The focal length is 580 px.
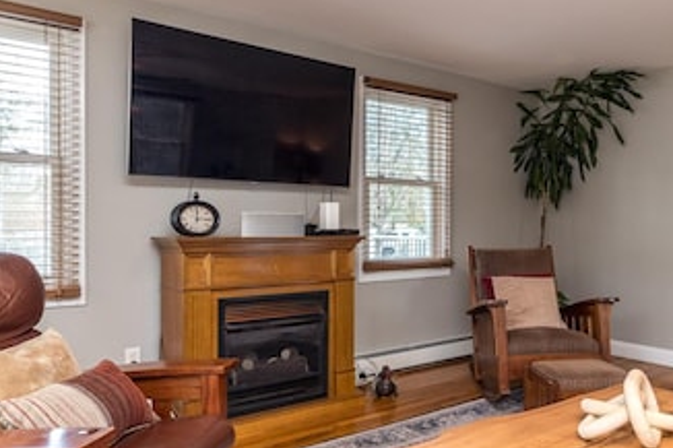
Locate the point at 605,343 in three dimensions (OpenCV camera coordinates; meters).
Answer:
(1.80, 0.80, 3.67)

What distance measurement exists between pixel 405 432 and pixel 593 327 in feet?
4.99

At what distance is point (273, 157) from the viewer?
385 centimetres

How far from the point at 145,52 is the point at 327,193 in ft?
4.80

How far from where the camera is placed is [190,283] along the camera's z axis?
3.32m

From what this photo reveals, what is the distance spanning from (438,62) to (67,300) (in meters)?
3.09

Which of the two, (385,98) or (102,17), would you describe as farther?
(385,98)

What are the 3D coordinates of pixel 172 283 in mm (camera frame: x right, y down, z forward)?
(-906, 343, 3456)

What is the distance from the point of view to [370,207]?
14.5 ft

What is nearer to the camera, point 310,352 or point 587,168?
point 310,352

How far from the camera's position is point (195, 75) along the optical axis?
140 inches

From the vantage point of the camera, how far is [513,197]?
17.3 feet

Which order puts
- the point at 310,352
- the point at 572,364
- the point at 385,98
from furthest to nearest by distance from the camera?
the point at 385,98, the point at 310,352, the point at 572,364

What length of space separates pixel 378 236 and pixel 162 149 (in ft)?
5.68

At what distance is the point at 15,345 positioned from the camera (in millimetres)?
2158

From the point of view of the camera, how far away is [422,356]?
4.64m

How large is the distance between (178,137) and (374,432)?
6.61 feet

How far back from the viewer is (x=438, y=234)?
4825 mm

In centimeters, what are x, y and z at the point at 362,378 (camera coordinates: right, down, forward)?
(21, 113, 423)

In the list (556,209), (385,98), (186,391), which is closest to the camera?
(186,391)

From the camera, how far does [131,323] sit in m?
3.50

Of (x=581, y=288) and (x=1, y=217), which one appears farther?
(x=581, y=288)

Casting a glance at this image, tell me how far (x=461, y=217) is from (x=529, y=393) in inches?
75.6
